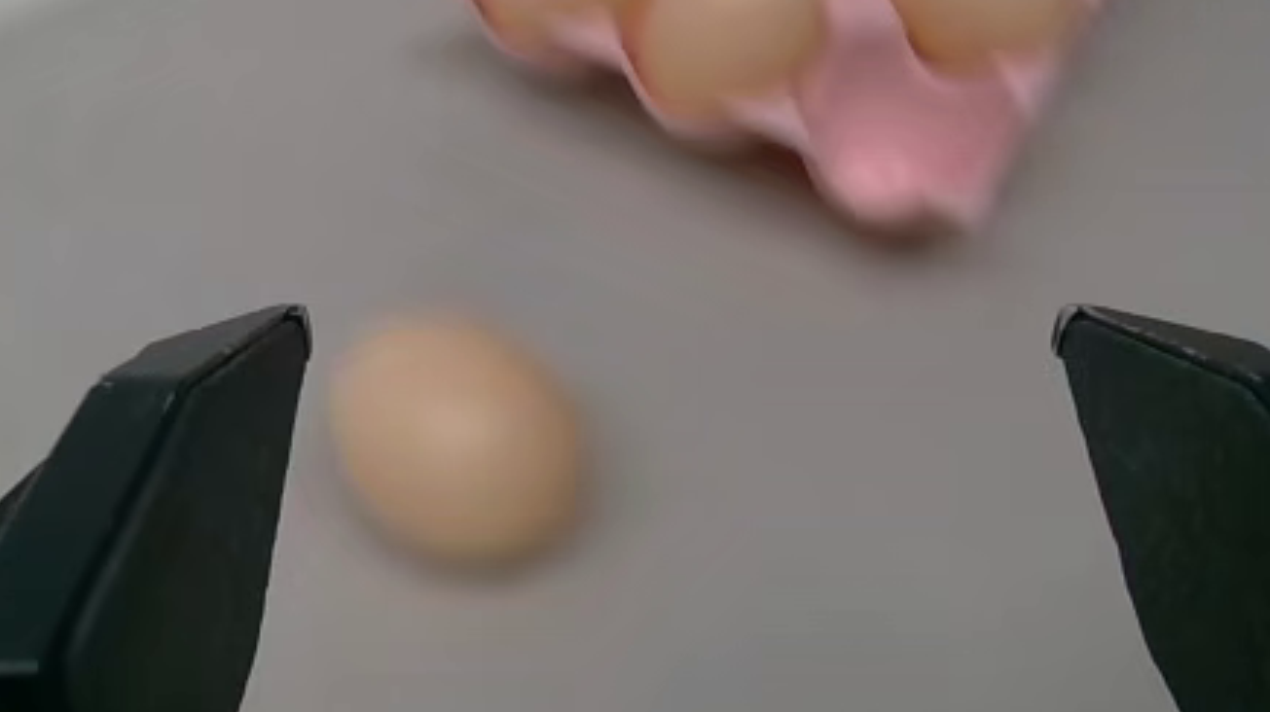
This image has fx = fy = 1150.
### Let's figure out how wide the loose egg at (456, 436) is. Give it in inches. Leave out the unit.
2.0

### How far into the scene is the loose egg at (456, 436), counting from the camera? Give it in inches. Leave out the unit.
7.4

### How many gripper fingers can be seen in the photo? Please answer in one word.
Two

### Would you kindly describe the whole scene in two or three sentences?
A single brown egg rests on a plain grey surface, looking somewhat blurry. At the top, part of a pink carton holds more eggs and has an empty cup at its near corner. Dark gripper fingers reach in from the left and right edges.

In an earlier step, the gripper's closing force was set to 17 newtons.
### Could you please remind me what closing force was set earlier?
The closing force was set to 17 newtons.

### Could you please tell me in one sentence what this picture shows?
The picture shows a brown egg lying on a grey surface between dark gripper fingers, with part of a pink egg carton behind it.

